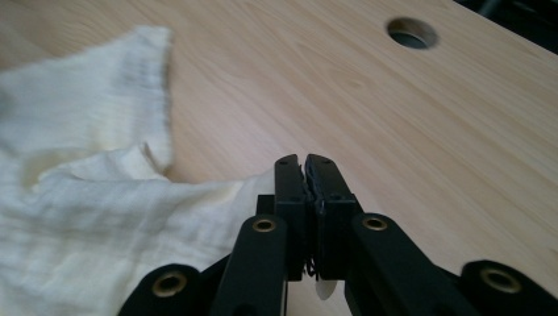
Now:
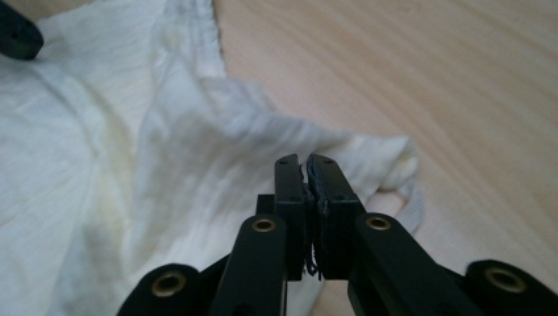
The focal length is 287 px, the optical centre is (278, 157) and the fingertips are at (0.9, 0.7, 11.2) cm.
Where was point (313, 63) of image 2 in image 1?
[263, 138]
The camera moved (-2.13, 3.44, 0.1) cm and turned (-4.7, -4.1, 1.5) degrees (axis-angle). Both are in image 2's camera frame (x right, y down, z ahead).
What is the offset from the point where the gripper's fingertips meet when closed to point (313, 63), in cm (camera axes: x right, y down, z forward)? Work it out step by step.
Same point in image 1: (263, 138)
Lens distortion: small
Corrected for the turn = (263, 138) rotated by (4.7, 4.1, -1.5) degrees = (283, 114)
Disparity in y = 114 − 63 = 51 px
Pixels from centre = 114 − 157 = -43 px
Depth = (focal length × move down − pixels from centre × move ahead) / disparity = (287 × 3.44 − (-43) × 0.1) / 51 = (987.28 − (-4.3)) / 51 = 991.58 / 51 = 19.4 cm
Right of the camera = (x − centre x) × depth / focal length = (313 − 278) × 19.4 / 287 = 2.4 cm
Down from the camera = (y − centre y) × depth / focal length = (63 − 157) × 19.4 / 287 = -6.4 cm
Offset = (right, down, depth) − fingertips = (2.4, -6.4, 19.4) − (0.9, 0.7, 11.2) = (1.5, -7.1, 8.2) cm
Is that point where the fingertips would close? no
